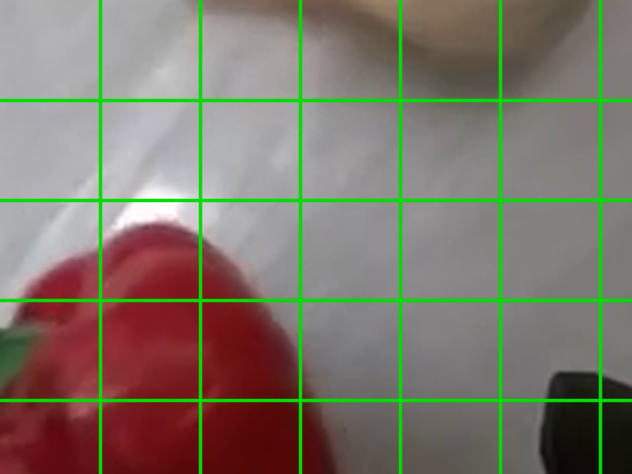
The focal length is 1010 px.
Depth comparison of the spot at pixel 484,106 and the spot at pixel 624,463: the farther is the spot at pixel 484,106.
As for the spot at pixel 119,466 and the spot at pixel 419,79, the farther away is the spot at pixel 419,79.
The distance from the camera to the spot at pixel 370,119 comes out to 19.7 cm.
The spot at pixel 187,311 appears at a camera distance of 12.4 cm.
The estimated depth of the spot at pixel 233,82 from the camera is 19.7 cm.
